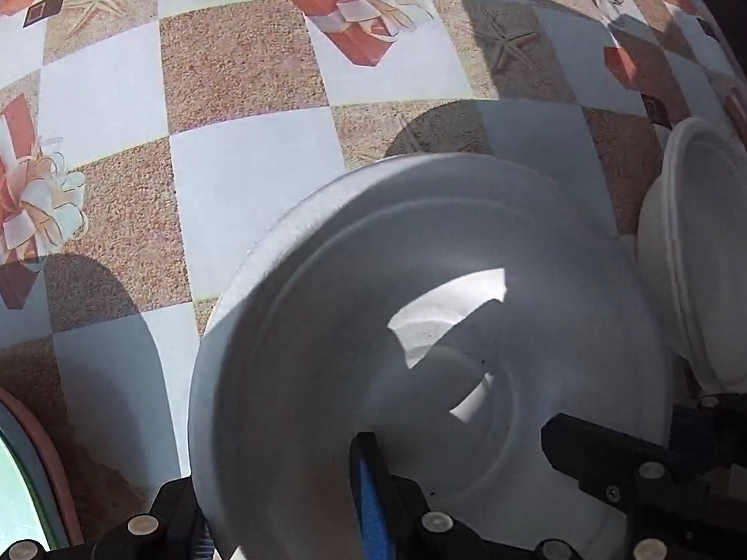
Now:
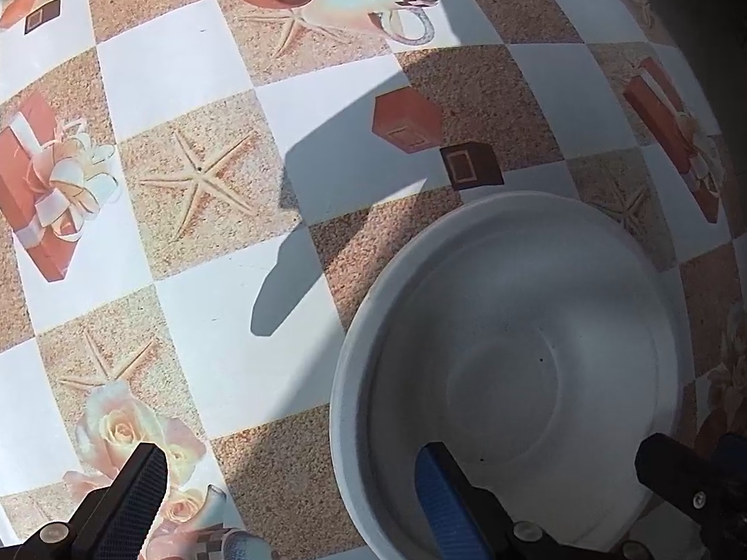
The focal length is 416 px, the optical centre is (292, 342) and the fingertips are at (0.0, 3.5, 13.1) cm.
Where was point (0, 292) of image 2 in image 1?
[282, 58]
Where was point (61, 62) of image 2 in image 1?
out of view
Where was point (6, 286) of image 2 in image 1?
[292, 54]
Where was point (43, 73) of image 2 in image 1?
out of view
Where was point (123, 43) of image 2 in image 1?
out of view
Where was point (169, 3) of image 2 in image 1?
out of view
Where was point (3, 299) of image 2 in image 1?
[285, 64]
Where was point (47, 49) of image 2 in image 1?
out of view
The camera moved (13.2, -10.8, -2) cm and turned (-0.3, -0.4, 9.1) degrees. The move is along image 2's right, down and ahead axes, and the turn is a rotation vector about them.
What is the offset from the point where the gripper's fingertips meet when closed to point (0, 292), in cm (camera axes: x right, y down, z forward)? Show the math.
In image 1: (282, 58)
Lens distortion: too large to triangulate
Estimated depth: about 18.6 cm
Right of the camera: about -16.0 cm
Down from the camera: about -2.7 cm
Offset = (right, down, depth) - fingertips = (-16.0, -2.7, 18.6) - (0.0, 3.5, 13.1) = (-16.0, -6.2, 5.5) cm
If I closed now, would that point be between the fingertips? no
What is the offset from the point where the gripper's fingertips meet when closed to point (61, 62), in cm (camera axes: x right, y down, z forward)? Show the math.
In image 1: out of view, so can't triangulate
Estimated depth: about 17.5 cm
Right of the camera: about -13.6 cm
Down from the camera: about -16.6 cm
Offset = (right, down, depth) - fingertips = (-13.6, -16.6, 17.5) - (0.0, 3.5, 13.1) = (-13.6, -20.1, 4.4) cm
If I closed now, would that point be between the fingertips? no
